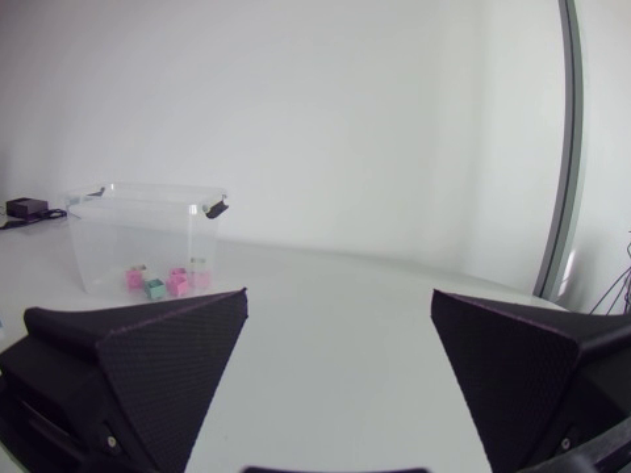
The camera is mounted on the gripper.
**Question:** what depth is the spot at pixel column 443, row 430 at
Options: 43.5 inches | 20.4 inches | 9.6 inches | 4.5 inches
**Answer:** 9.6 inches

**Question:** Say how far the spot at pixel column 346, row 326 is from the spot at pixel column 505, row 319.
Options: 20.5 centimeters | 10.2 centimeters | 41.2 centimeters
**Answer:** 41.2 centimeters

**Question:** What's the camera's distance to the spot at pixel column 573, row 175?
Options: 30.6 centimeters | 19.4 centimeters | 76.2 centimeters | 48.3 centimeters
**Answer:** 48.3 centimeters

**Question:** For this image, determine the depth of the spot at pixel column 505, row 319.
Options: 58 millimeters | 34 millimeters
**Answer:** 58 millimeters

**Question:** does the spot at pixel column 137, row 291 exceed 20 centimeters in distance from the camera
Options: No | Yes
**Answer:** Yes

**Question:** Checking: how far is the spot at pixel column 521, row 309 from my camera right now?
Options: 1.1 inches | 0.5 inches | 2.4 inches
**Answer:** 2.4 inches

